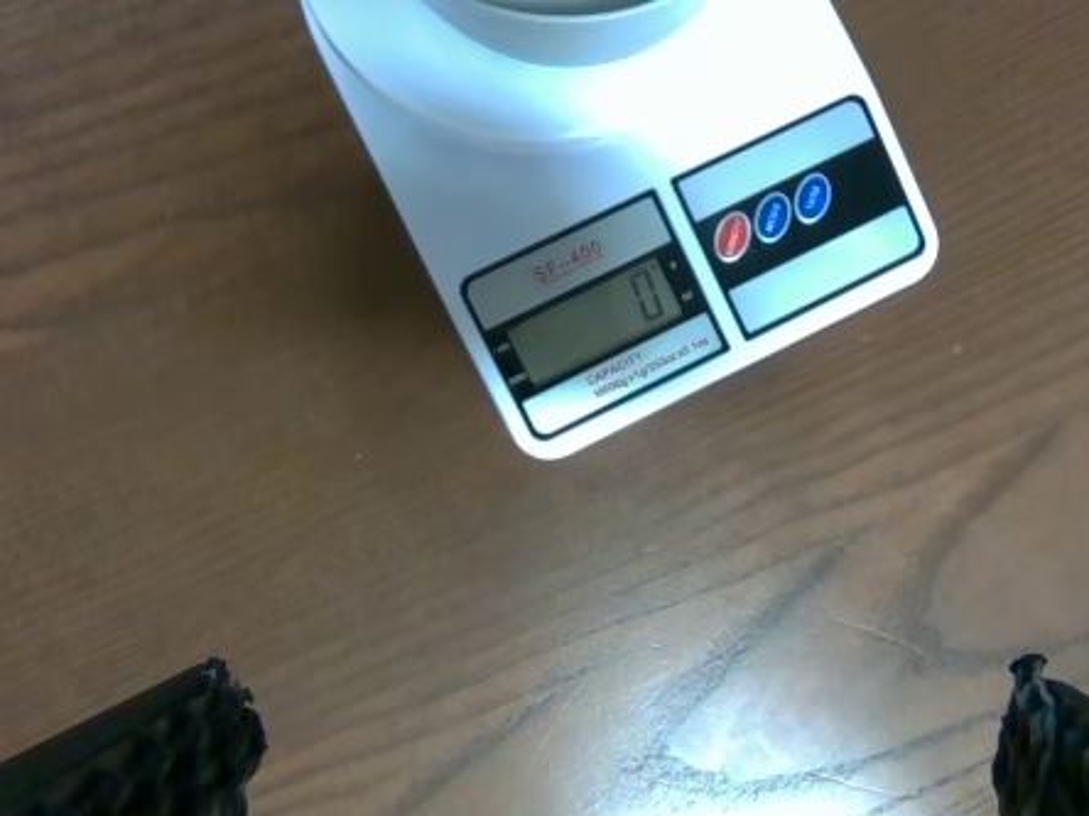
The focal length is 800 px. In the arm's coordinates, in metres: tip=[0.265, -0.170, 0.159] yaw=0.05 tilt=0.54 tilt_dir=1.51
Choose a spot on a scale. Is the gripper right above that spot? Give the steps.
Scale: at (636, 148)
Spot straight below the gripper: (598, 585)
Offset right in the image ≈ 0.010 m
Offset up in the image ≈ 0.137 m
Image right, in the arm's axes = (cos(yaw), sin(yaw)) = (cos(0.05), sin(0.05)) = (0.999, 0.050)
Image up, in the arm's axes = (-sin(yaw), cos(yaw)) = (-0.050, 0.999)
Move = offset right * image right + offset up * image up = 0.010 * (0.999, 0.050) + 0.137 * (-0.050, 0.999) = (0.003, 0.137) m
Goal = tip + move = (0.265, -0.170) + (0.003, 0.137) = (0.268, -0.033) m
Length of the move = sqrt(0.003^2 + 0.137^2) = 0.137 m
Lined up (within 0.02 m)? 0.137 >= 0.02, so no
